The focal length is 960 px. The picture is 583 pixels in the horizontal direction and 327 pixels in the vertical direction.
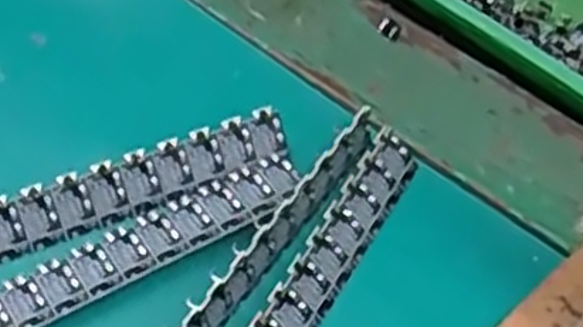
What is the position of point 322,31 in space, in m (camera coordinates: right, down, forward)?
(0.011, -0.047, 0.345)

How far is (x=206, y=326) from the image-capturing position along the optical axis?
10.69 inches

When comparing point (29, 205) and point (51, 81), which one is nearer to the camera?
point (29, 205)

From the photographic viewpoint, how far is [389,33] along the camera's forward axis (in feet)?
1.141

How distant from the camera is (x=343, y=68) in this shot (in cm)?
33.7

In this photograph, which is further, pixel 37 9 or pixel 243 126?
pixel 37 9

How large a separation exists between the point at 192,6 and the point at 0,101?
77 mm

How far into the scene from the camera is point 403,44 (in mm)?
346

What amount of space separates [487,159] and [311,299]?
0.268 ft

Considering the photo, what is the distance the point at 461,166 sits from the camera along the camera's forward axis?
0.318 meters

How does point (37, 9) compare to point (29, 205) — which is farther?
point (37, 9)

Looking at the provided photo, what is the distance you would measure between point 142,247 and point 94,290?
0.064 feet

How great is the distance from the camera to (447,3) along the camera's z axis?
0.340m

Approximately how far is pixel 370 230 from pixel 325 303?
0.097ft

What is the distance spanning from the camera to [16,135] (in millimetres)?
314

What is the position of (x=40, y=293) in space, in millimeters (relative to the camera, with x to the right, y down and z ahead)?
(-72, 38, 272)

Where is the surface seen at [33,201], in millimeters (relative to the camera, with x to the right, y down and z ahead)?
(-78, 12, 285)

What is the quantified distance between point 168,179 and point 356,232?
6.1 cm

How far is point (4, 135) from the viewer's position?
0.314m

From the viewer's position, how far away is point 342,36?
34.4 centimetres

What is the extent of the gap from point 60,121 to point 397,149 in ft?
0.372
